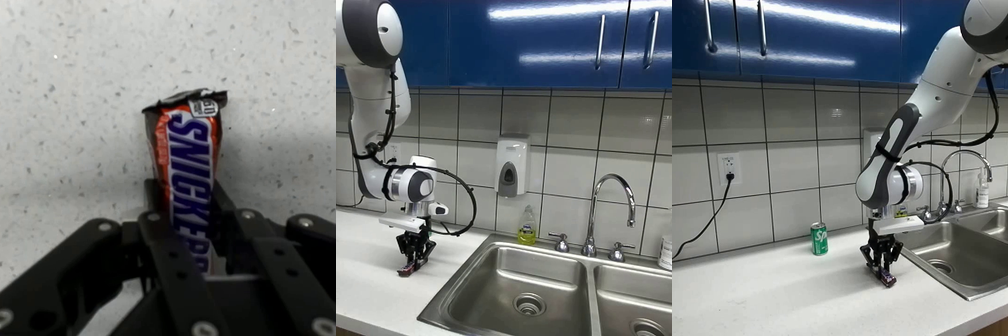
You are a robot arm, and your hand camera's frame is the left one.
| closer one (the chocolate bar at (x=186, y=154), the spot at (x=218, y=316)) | The spot at (x=218, y=316). |
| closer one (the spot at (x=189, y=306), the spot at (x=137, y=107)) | The spot at (x=189, y=306). |
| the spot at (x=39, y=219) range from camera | 6.6 inches. |
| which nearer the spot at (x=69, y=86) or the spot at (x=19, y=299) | The spot at (x=19, y=299). |
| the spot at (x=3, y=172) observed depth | 6.3 inches. |
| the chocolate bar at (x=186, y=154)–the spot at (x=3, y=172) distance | 3.5 inches. |
